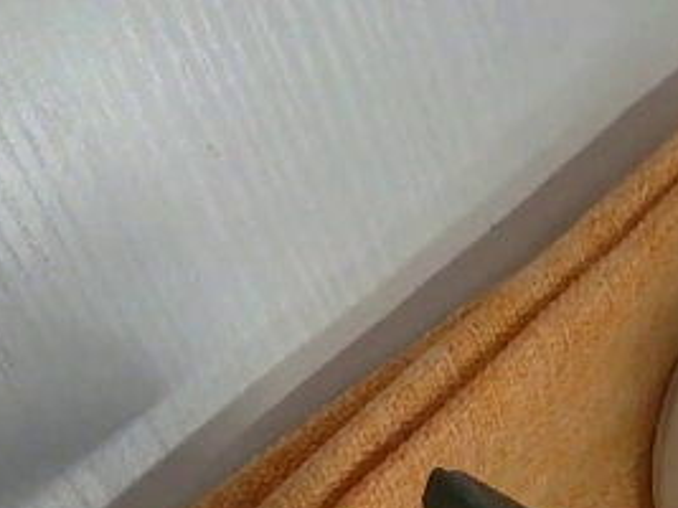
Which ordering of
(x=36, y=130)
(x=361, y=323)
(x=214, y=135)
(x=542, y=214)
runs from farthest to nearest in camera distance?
(x=542, y=214), (x=361, y=323), (x=214, y=135), (x=36, y=130)

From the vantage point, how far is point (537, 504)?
0.223m

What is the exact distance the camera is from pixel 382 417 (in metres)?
0.179

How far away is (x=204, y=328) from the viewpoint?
0.563 feet

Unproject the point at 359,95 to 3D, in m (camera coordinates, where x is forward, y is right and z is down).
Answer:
(0.189, 0.003, -0.028)

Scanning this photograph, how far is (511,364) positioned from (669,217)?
0.048 m

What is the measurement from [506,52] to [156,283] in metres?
0.090

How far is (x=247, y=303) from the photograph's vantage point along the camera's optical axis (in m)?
0.177

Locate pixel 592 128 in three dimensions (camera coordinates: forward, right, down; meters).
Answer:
(0.231, 0.053, -0.026)

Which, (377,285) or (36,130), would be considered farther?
(377,285)

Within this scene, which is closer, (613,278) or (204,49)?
(204,49)

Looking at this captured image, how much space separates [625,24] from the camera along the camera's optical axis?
23.5 cm

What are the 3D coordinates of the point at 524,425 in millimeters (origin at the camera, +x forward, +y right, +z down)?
(199, 35, 34)

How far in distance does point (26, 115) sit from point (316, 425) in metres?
0.077

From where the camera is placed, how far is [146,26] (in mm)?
160

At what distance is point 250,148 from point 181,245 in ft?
0.069

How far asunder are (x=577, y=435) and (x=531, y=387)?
0.105 ft

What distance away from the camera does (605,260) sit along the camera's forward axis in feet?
0.676

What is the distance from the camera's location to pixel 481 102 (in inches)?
8.22

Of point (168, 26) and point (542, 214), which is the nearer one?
point (168, 26)

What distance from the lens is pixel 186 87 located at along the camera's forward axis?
16.5 centimetres

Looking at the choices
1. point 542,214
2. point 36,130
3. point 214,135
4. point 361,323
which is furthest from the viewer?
point 542,214

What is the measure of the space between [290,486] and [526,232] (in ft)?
0.274
